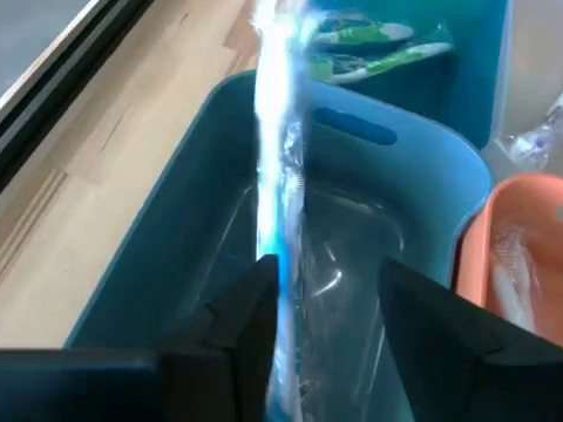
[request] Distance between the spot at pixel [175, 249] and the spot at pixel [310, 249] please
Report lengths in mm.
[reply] About 80 millimeters.
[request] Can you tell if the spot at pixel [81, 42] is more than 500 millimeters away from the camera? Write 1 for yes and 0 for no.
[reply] 0
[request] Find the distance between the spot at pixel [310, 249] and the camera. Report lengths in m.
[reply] About 0.228 meters.
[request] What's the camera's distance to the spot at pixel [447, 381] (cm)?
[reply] About 6.7 centimeters.
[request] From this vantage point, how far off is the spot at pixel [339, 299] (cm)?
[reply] About 21.9 centimeters.
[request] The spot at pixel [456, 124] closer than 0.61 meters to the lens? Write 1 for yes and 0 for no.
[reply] 1
